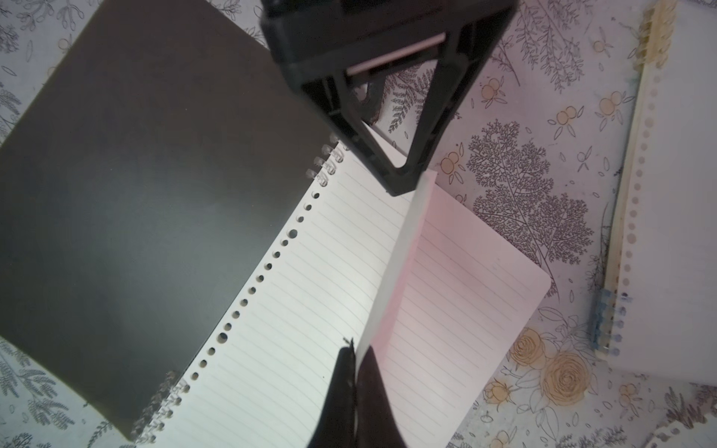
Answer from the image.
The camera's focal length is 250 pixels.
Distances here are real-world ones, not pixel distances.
range the spot at (x=356, y=344) to the spot at (x=565, y=154) - 21.0 cm
camera depth of the spot at (x=376, y=103) - 17.9 cm
the spot at (x=464, y=415) → the spot at (x=621, y=124) length - 24.7 cm
depth of the spot at (x=428, y=299) - 19.0 cm
